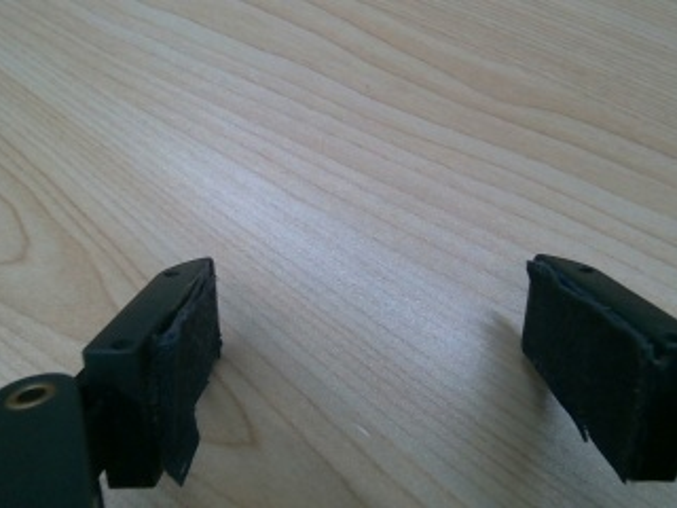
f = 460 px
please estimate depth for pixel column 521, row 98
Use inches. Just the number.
5.6
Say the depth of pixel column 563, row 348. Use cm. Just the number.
8.0
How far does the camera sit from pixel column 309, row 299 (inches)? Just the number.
4.6
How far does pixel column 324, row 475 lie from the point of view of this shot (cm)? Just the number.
9.7
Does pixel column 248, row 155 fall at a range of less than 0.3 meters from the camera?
Yes.
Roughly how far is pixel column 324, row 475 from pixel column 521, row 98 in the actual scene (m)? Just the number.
0.121
